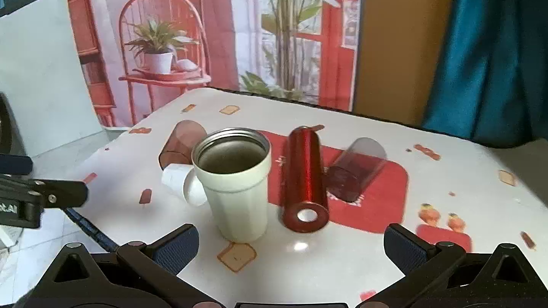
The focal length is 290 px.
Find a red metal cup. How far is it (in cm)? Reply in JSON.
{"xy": [305, 181], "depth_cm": 39.4}
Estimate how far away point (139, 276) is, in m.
0.068
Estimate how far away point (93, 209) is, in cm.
39.8
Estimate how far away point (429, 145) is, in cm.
55.5
